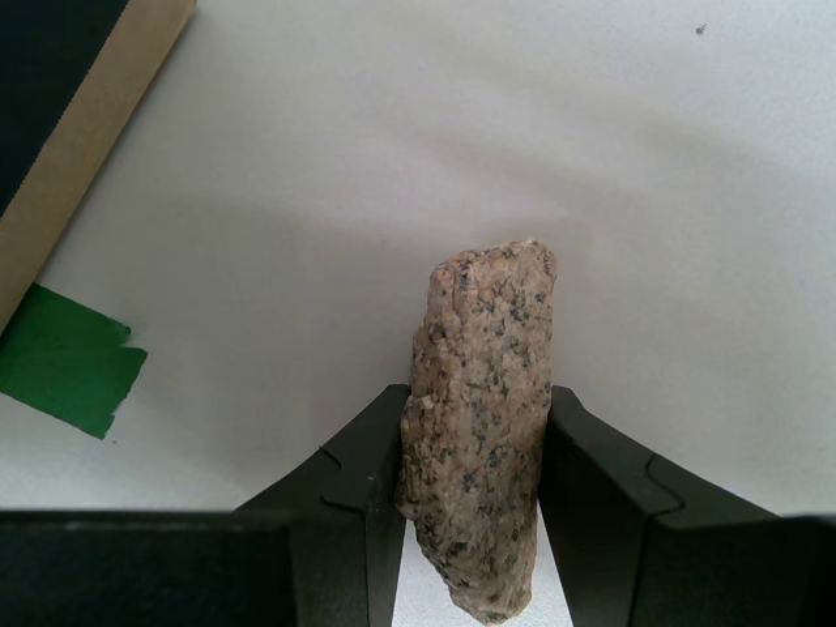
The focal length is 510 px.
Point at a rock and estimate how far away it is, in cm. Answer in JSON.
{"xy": [477, 405], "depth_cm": 7.9}
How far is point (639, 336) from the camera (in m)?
0.117
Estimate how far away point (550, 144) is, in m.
0.126
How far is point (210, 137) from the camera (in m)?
0.128
